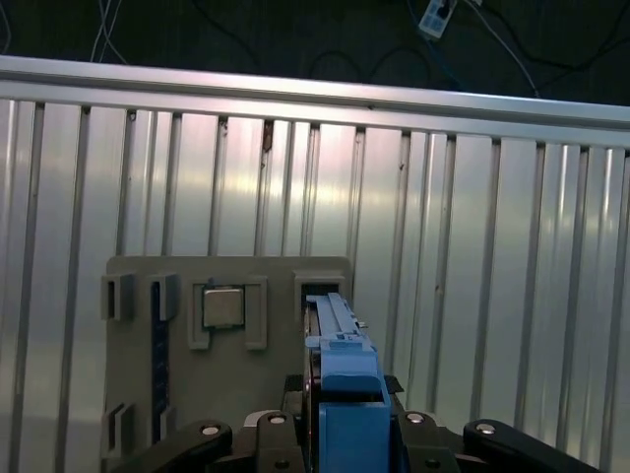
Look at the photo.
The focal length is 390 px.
I need the width of the square chip.
About 0.032 meters, judging by the image.

From this vantage point, how far off is the slatted table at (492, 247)?
Close to 0.342 meters.

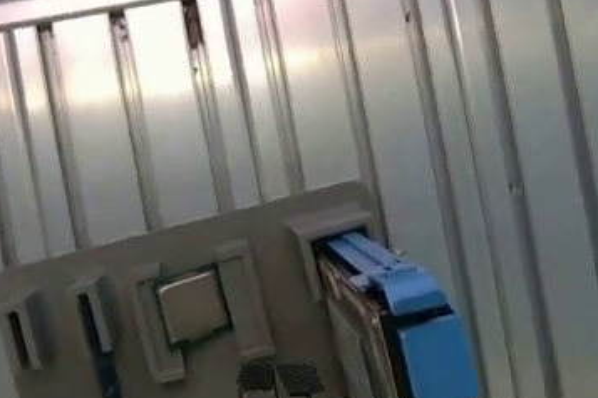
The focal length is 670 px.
I need the width of the small square chip.
About 0.032 meters, judging by the image.

From this vantage point, how far off is the slatted metal table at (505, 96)?
Close to 0.368 meters.

